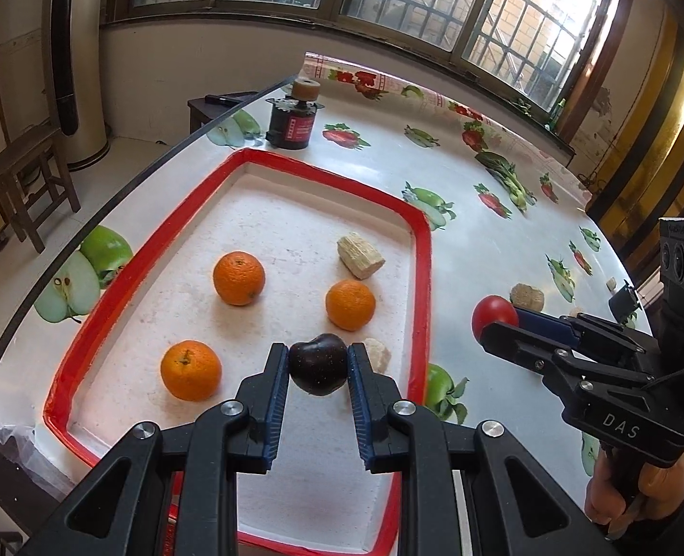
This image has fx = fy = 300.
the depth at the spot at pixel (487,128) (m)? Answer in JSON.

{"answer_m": 0.576}

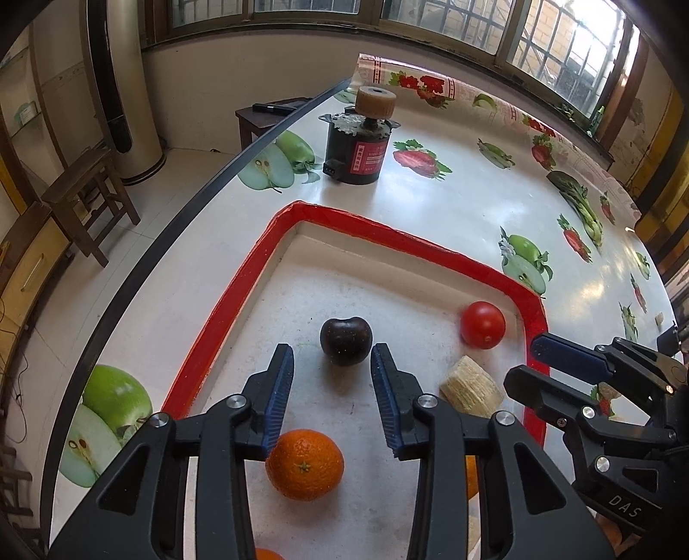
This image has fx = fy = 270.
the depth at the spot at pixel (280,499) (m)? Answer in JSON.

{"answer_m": 0.103}

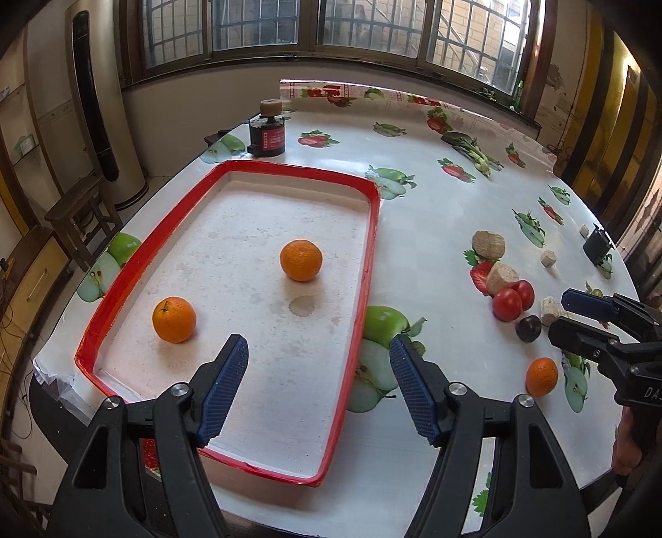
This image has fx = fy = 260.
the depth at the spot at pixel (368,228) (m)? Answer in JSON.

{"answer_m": 0.269}

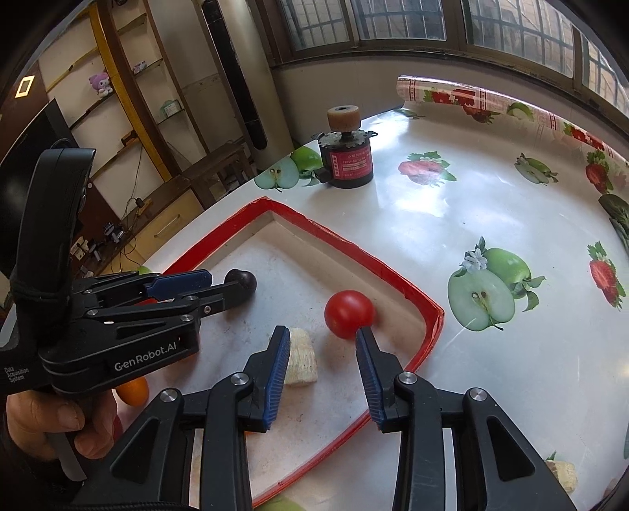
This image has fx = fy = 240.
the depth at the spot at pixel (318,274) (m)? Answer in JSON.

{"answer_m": 0.199}

